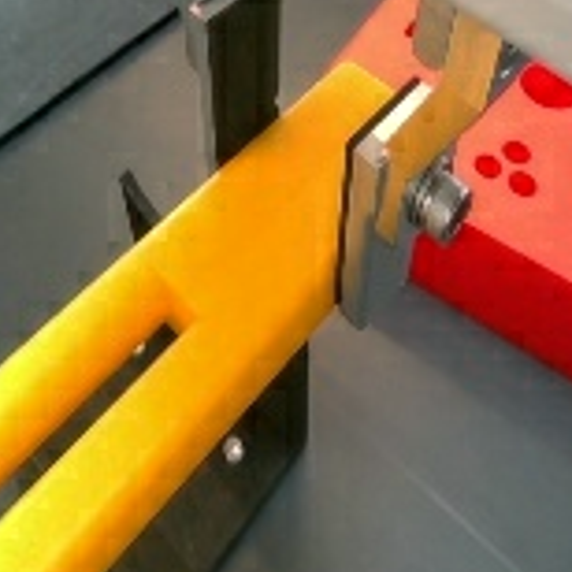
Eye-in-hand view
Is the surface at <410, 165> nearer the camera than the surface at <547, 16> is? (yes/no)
No.
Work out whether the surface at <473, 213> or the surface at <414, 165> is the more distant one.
surface at <473, 213>
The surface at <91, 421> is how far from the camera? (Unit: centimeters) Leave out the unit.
29.9
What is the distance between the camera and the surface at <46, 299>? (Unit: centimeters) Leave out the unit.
35.3
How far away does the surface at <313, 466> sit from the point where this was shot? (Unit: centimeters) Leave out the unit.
29.5
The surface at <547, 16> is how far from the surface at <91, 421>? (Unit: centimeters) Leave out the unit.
27.8
